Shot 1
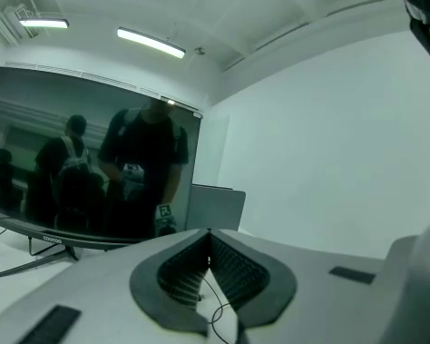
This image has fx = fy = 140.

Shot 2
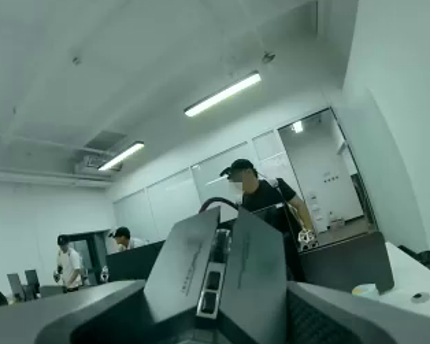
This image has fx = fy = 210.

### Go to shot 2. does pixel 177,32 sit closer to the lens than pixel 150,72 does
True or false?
True

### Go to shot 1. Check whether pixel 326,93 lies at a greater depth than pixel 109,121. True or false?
True

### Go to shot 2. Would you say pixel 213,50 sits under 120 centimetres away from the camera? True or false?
False

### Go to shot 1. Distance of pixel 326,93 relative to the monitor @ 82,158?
Around 172.4 centimetres

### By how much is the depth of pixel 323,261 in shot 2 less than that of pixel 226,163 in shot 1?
149.4 centimetres

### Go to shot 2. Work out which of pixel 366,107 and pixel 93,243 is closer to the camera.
Pixel 366,107

